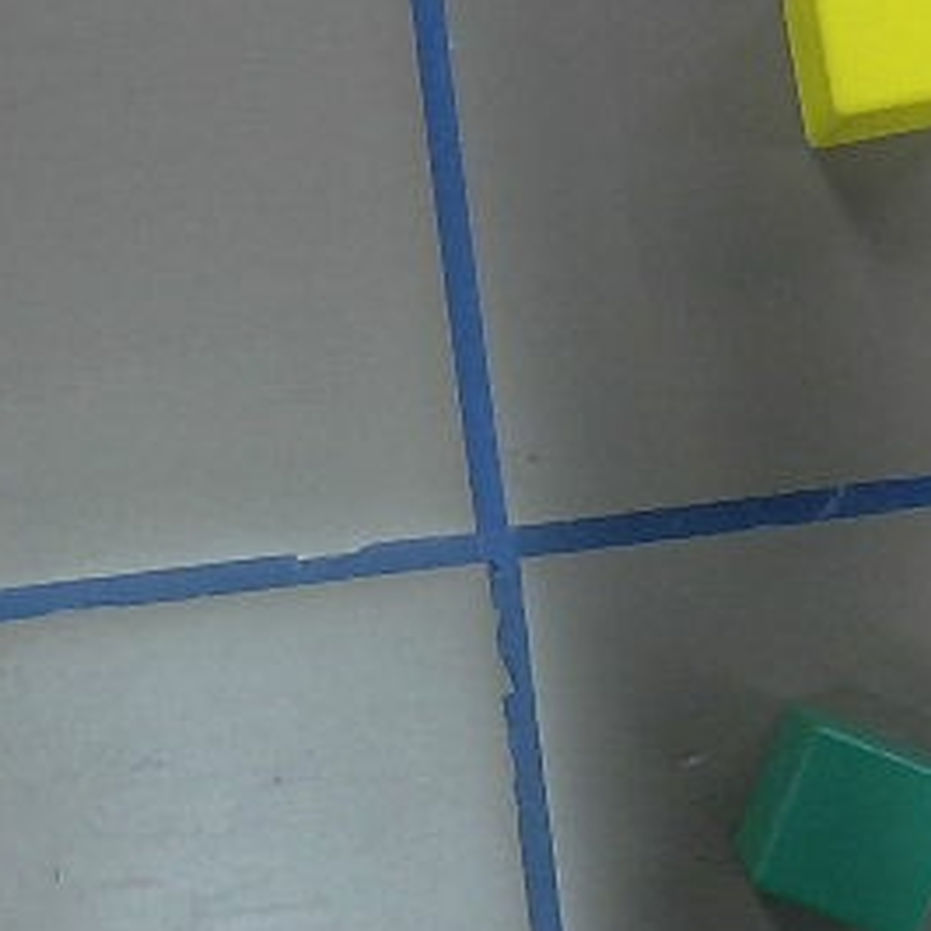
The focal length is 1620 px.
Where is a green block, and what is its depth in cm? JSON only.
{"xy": [852, 834], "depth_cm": 45.1}
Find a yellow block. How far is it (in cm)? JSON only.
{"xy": [897, 26], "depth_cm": 44.1}
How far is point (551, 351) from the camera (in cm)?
49.8
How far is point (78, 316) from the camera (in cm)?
50.2
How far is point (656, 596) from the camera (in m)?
0.501
